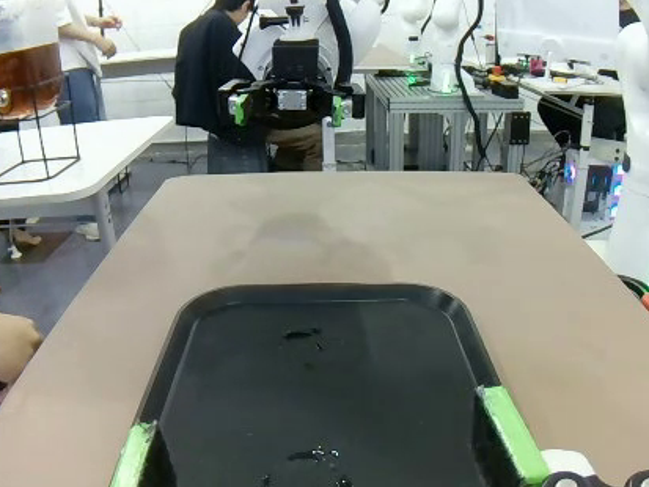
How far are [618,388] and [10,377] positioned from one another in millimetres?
538

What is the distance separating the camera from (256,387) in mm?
429

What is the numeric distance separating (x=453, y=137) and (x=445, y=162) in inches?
13.10

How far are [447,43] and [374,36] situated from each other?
1.929 meters

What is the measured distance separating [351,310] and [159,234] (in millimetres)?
301

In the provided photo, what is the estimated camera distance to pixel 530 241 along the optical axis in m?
0.672

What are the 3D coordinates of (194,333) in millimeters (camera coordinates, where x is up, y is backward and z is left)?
(-81, -495, 117)

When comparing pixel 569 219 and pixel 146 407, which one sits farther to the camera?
pixel 569 219

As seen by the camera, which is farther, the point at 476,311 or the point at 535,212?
the point at 535,212

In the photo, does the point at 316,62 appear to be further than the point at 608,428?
Yes

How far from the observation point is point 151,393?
401 millimetres

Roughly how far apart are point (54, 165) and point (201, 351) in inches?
27.42

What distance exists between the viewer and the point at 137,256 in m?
0.645

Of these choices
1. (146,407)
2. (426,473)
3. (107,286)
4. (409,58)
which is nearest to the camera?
(426,473)

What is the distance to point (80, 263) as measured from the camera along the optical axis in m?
2.685

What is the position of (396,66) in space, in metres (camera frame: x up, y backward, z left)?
(1.042, -3.210, -0.427)

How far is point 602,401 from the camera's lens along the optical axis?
405 mm

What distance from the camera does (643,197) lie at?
741 millimetres

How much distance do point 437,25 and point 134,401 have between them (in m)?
2.368

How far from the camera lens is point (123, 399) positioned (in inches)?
16.19

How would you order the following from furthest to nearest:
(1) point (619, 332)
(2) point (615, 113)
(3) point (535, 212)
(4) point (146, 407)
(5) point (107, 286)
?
(2) point (615, 113), (3) point (535, 212), (5) point (107, 286), (1) point (619, 332), (4) point (146, 407)

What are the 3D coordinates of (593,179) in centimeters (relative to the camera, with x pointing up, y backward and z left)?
(33.1, -264.1, -135.9)

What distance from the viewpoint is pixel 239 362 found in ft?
1.503
